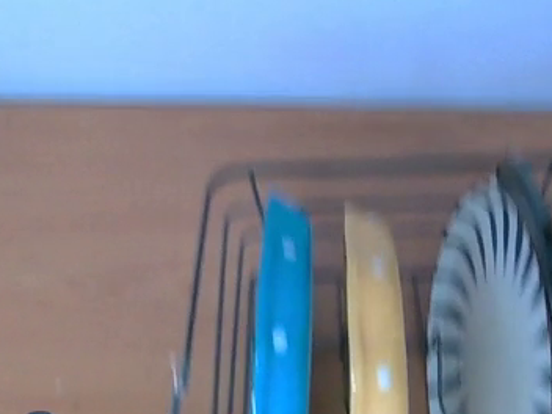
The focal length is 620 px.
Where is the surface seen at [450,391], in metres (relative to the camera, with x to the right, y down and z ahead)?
(0.119, 0.126, 0.417)

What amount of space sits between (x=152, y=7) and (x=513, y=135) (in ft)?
1.093

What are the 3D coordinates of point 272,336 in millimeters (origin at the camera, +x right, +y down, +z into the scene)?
(-2, 57, 270)

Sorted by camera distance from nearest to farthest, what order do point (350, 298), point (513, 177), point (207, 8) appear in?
1. point (350, 298)
2. point (513, 177)
3. point (207, 8)

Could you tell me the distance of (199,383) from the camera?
0.454 metres

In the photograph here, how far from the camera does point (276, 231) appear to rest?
0.307 m

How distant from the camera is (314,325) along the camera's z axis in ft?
1.548

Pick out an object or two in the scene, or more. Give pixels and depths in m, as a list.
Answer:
- rack (198,331): 0.477 m
- teal plate (281,366): 0.267 m

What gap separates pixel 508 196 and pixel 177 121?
0.356 meters

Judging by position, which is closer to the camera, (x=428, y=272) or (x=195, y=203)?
(x=428, y=272)

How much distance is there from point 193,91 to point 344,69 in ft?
0.493

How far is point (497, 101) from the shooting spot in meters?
0.576

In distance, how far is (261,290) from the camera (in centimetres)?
28.2

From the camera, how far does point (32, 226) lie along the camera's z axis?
54.1cm

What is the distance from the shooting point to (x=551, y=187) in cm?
52.1

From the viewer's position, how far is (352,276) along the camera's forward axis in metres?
0.282

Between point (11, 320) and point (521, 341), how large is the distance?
387 mm

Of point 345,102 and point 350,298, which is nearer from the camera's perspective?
point 350,298
